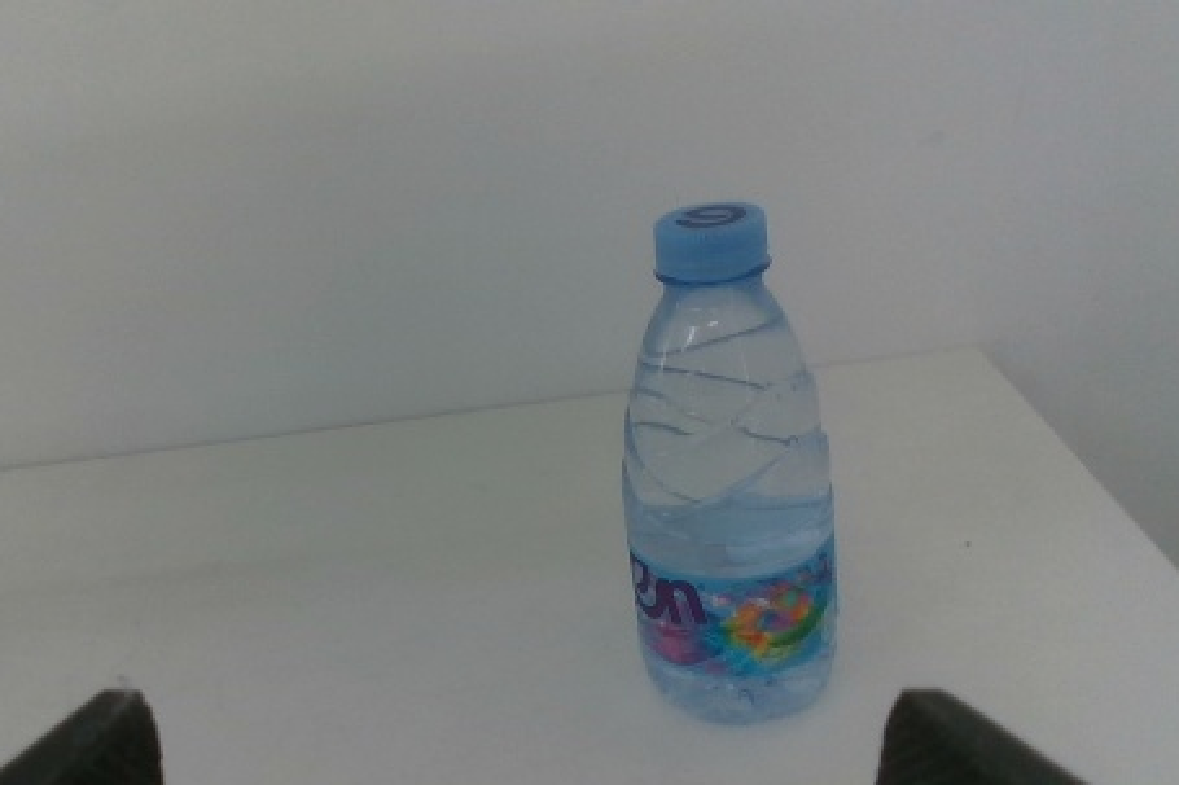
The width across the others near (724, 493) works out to 2.4 inches.
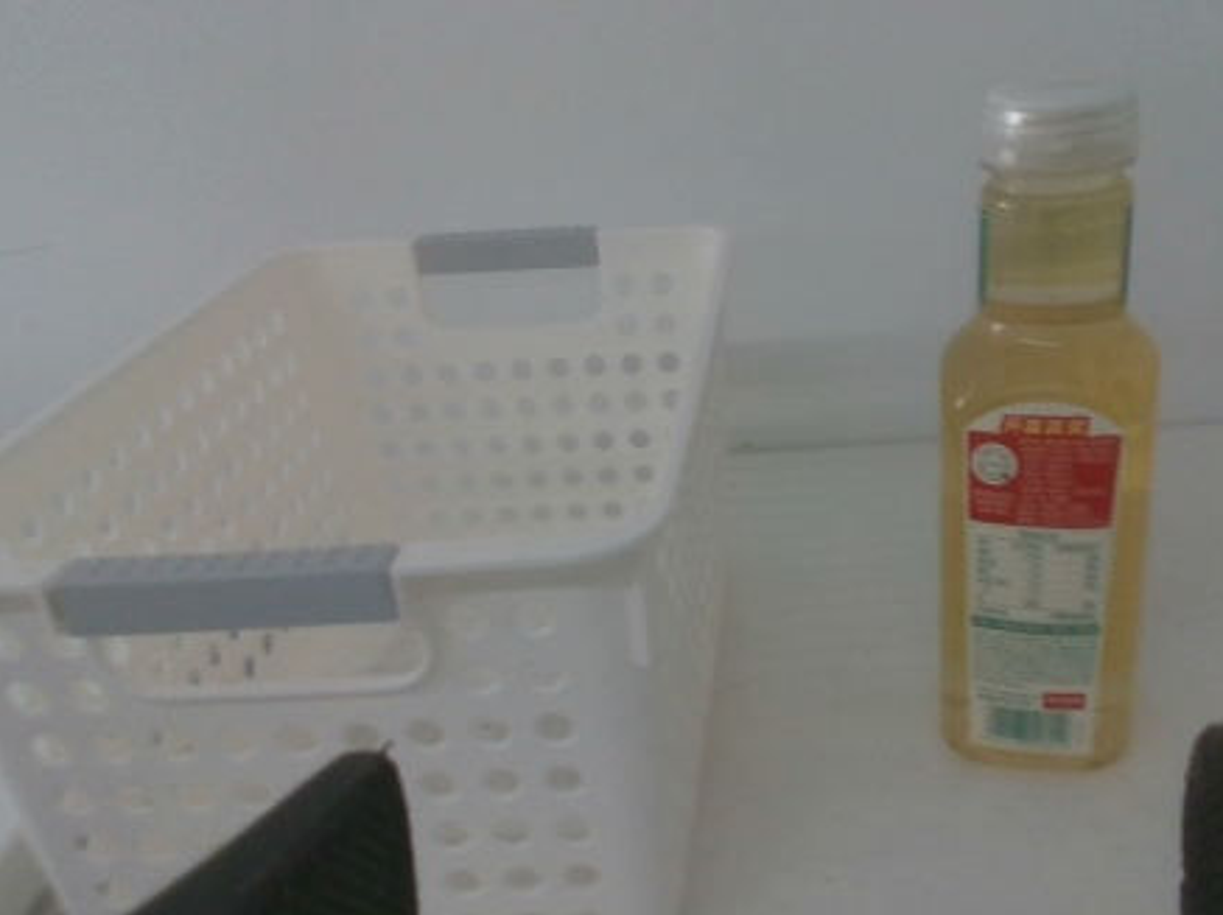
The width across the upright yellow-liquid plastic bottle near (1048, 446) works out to 2.2 inches.
